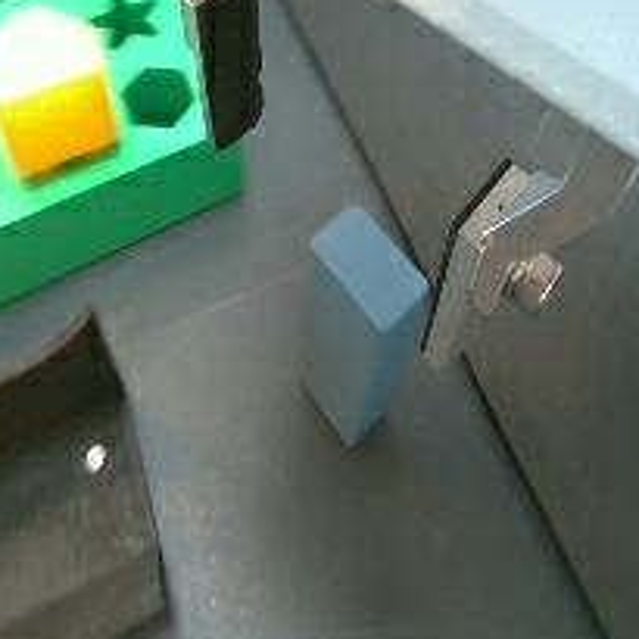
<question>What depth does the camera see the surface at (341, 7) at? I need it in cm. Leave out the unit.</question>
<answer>42.1</answer>
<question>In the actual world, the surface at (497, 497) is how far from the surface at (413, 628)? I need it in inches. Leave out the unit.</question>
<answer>3.1</answer>
